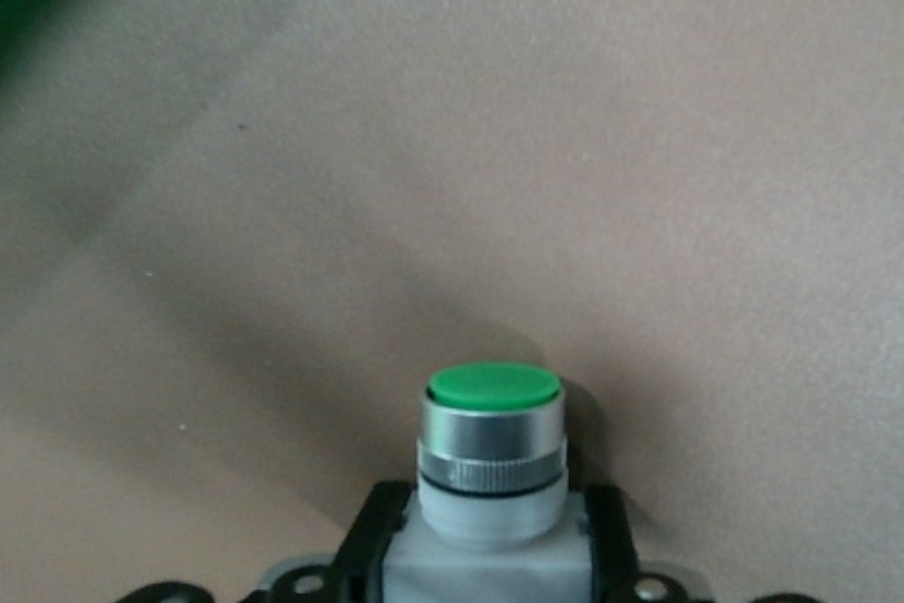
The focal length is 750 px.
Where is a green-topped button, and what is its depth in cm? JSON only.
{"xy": [480, 388], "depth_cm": 13.6}
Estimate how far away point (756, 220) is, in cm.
14.0
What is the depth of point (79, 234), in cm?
15.1
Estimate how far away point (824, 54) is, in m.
0.133
